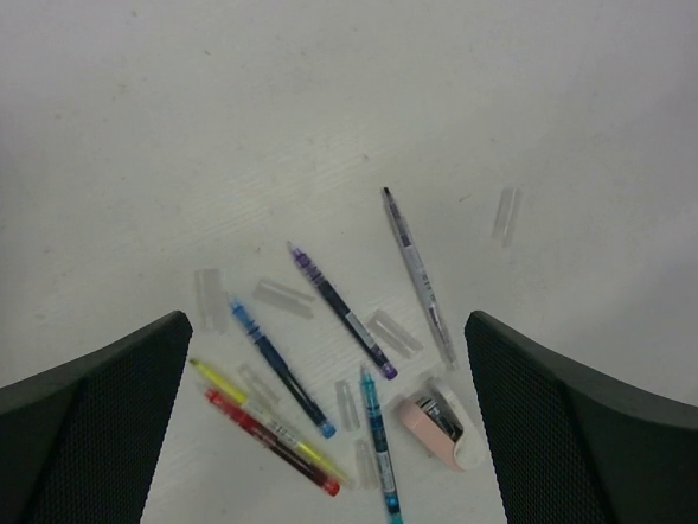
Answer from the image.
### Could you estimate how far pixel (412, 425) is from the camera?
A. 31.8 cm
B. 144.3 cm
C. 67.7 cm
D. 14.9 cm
A.

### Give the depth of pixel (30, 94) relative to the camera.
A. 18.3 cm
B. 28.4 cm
B.

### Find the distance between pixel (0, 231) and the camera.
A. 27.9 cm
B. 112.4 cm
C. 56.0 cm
A.

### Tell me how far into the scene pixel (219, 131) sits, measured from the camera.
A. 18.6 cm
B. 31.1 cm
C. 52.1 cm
B.

